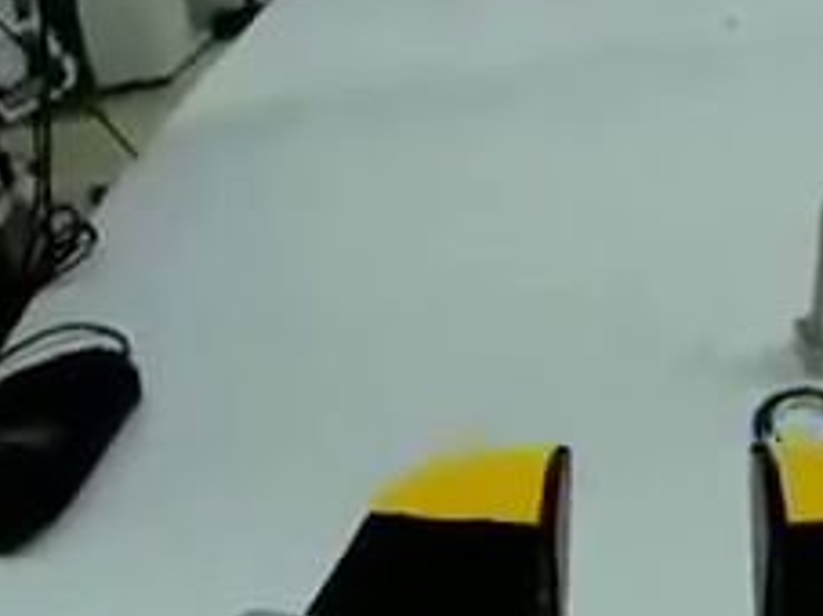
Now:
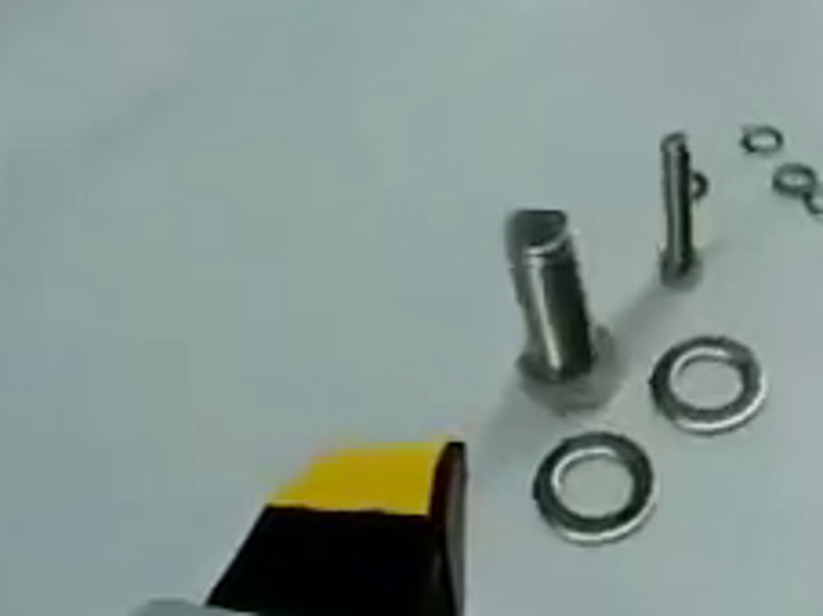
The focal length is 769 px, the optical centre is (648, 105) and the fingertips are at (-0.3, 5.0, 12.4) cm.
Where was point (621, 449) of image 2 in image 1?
out of view
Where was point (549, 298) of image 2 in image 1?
out of view
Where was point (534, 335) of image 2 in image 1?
[817, 297]
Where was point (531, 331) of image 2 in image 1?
[816, 294]
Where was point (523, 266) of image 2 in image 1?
out of view
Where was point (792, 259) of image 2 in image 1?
out of view
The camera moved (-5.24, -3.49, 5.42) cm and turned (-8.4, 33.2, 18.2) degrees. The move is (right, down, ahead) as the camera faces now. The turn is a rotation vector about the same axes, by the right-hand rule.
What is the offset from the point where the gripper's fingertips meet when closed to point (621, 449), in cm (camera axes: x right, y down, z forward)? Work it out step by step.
Match in image 1: out of view, so can't triangulate
Depth by eye ≈ 21.5 cm
Right of the camera ≈ -0.8 cm
Down from the camera ≈ 10.3 cm
From the fingertips = (right, down, depth) - fingertips = (-0.8, 10.3, 21.5) - (-0.3, 5.0, 12.4) = (-0.5, 5.3, 9.1) cm
Between the fingers? no
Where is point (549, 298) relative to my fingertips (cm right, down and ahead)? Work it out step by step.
Match in image 1: out of view, so can't triangulate
Depth by eye ≈ 20.6 cm
Right of the camera = (x - centre x) × depth / focal length = (549 - 648) × 20.6 / 769 = -2.7 cm
Down from the camera = (y - centre y) × depth / focal length = (298 - 105) × 20.6 / 769 = 5.2 cm
From the fingertips = (right, down, depth) - fingertips = (-2.7, 5.2, 20.6) - (-0.3, 5.0, 12.4) = (-2.4, 0.2, 8.2) cm
Between the fingers? no
